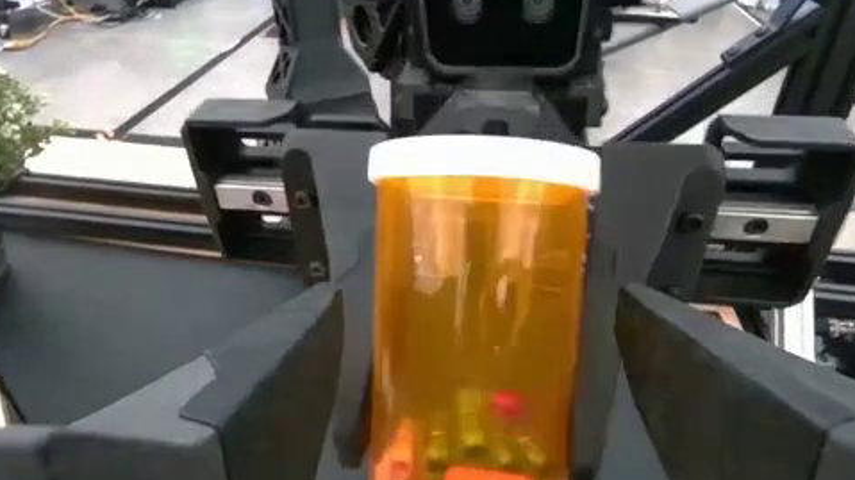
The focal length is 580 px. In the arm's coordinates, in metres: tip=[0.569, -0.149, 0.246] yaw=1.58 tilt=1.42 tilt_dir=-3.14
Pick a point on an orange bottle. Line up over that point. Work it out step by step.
Orange bottle: at (482, 327)
Where the gripper would land: (475, 317)
Offset right in the image ≈ 0.000 m
Offset up in the image ≈ -0.012 m
Image right, in the arm's axes = (cos(yaw), sin(yaw)) = (cos(1.58), sin(1.58)) = (-0.009, 1.000)
Image up, in the arm's axes = (-sin(yaw), cos(yaw)) = (-1.000, -0.009)
Move = offset right × image right + offset up × image up = 0.000 × (-0.009, 1.000) + (-0.012) × (-1.000, -0.009) = (0.012, 0.000) m
Goal = tip + move = (0.569, -0.149) + (0.012, 0.000) = (0.581, -0.149) m
Length of the move = √(0.012² + 0.000²) = 0.012 m
Lined up before the move (within 0.02 m)? 0.012 < 0.02, so yes
